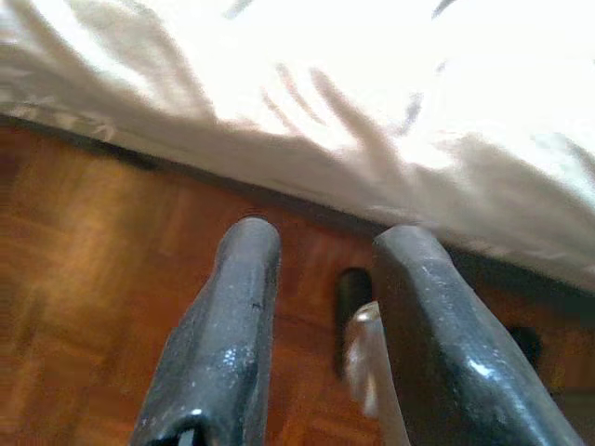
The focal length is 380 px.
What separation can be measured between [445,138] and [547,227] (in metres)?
0.10

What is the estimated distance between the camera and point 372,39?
246mm

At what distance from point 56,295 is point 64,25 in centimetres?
67.0

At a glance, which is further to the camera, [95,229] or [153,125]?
[95,229]

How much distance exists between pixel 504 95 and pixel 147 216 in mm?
671

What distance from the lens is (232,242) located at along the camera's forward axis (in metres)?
0.09

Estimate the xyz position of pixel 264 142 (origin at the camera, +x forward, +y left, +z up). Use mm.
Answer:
(262, 24, 57)

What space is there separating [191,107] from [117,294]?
60.6 centimetres

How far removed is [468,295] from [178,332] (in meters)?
0.05

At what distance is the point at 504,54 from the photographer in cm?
24.3

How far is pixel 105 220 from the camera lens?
0.76m

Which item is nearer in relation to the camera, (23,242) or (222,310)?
(222,310)

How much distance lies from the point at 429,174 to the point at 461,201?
0.03m

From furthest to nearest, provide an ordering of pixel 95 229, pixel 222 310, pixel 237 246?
pixel 95 229, pixel 237 246, pixel 222 310

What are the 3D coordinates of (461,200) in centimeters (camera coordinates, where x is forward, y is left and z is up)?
(26.4, -11.6, 1.6)

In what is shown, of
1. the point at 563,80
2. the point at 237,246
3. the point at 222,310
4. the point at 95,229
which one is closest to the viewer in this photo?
the point at 222,310

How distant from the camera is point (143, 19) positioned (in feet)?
0.82

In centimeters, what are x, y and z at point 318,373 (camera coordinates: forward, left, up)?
(69.9, -3.7, -28.2)

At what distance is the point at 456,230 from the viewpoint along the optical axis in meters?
0.29

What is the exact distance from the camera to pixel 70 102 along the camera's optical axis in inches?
10.90

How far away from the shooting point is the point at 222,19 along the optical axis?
0.25m

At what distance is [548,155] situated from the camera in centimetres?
24.1

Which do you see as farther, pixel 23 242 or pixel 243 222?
pixel 23 242
